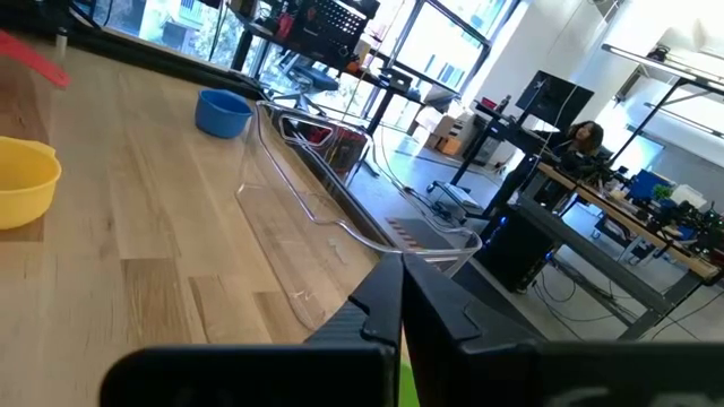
Tell me by how much the point at <195, 156> is farther from the camera than the point at <181, 291>.
(A) 17.6 centimeters
(B) 12.2 centimeters
A
At what distance from the camera does the point at <203, 271> appear?
(A) 30.7 centimeters
(B) 15.4 centimeters
A
The point at <247, 45> further away than the point at <20, 183>?
(A) No
(B) Yes
B
For this image, determine the depth of the point at <463, 25>.
(A) 377.5 centimeters
(B) 197.5 centimeters
A
Range to the point at <201, 97>?
(A) 149.4 centimeters
(B) 50.8 centimeters
(C) 87.1 centimeters
B
Calculate the distance from the point at <20, 183> to the point at <203, 271>.
(A) 14.6 centimeters
(B) 7.6 centimeters
A
